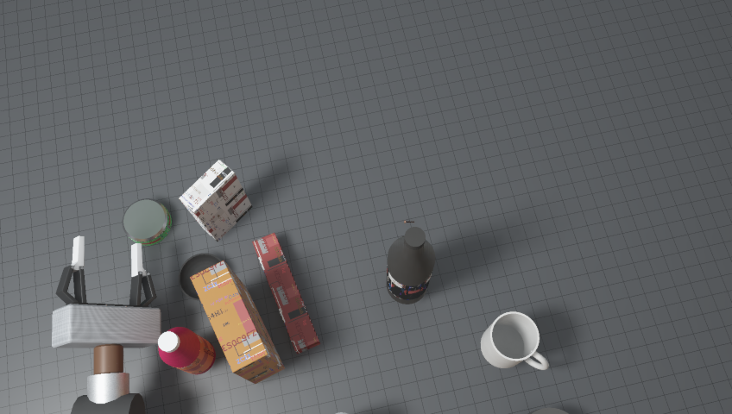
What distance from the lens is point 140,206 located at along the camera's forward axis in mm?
1290

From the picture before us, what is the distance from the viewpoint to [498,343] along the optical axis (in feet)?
4.019

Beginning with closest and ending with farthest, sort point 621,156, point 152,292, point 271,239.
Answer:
1. point 152,292
2. point 271,239
3. point 621,156

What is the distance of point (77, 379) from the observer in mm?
1221

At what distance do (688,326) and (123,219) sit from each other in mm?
1046

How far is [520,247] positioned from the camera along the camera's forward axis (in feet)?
4.223

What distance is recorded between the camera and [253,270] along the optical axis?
1.281 m

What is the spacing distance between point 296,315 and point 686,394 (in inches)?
27.25

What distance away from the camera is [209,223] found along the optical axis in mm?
1213

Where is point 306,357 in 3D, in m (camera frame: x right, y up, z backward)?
(-0.105, -0.268, -1.227)

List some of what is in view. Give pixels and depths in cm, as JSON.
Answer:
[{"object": "box", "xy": [217, 200], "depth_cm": 117.5}]

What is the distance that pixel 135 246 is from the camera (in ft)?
3.878

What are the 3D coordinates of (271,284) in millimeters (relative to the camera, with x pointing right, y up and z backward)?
(-169, -138, -1235)

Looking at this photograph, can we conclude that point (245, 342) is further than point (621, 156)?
No

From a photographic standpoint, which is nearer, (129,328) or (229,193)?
(129,328)

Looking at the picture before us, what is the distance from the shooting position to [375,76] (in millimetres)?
1412

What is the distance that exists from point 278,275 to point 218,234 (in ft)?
0.466

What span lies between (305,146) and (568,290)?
22.46 inches
